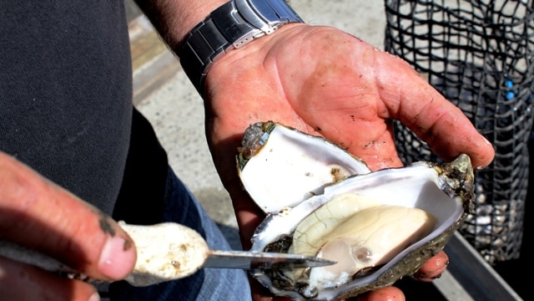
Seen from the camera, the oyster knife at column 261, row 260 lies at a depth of 499 millimetres.
